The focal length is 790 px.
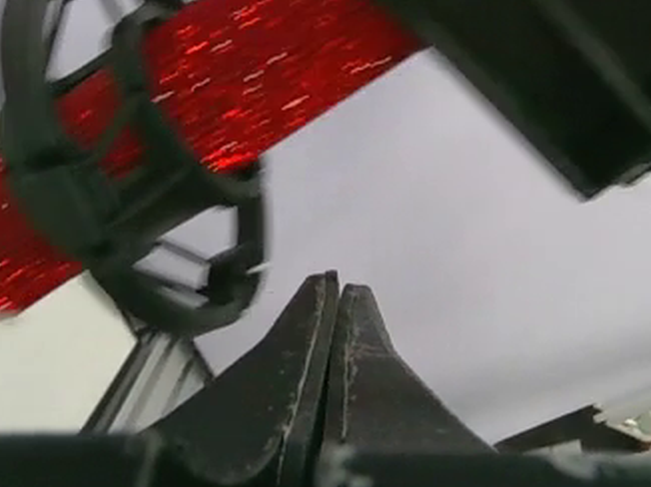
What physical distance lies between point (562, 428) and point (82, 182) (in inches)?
27.59

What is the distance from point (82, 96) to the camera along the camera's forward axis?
0.592 feet

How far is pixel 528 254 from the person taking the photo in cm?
68.2

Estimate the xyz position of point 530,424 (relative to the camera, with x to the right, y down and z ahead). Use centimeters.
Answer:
(20.2, 17.7, 77.2)

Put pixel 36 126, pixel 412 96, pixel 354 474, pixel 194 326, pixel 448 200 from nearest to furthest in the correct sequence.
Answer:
pixel 354 474, pixel 36 126, pixel 194 326, pixel 412 96, pixel 448 200

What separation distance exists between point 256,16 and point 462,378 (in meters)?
0.626

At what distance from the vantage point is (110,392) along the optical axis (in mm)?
641

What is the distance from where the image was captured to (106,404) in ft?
2.072

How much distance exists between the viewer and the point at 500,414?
0.769m

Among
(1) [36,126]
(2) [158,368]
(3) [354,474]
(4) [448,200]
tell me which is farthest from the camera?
(2) [158,368]

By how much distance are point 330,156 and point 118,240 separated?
1.602 ft

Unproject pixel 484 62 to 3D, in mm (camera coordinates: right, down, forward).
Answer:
(34, -38, 163)

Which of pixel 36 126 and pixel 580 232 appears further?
pixel 580 232

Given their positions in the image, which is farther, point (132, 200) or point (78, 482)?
point (132, 200)

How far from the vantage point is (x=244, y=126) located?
0.177m

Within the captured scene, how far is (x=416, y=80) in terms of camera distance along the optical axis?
0.614 m

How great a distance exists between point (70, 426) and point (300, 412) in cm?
54.3

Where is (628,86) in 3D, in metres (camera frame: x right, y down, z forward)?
(0.066, -0.034, 0.167)

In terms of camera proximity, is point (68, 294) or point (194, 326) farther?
point (68, 294)

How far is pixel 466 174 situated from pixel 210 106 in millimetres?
497

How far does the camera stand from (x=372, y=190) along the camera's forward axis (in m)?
0.665

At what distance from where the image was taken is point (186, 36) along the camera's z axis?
0.575 feet
